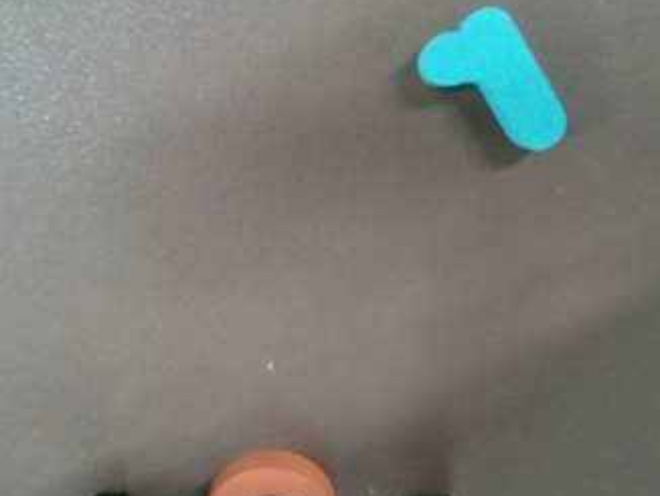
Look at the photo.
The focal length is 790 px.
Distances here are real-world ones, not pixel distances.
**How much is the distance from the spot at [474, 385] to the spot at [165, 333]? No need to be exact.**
2in.

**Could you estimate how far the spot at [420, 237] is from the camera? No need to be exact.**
6in.

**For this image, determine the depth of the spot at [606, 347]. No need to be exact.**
6in.

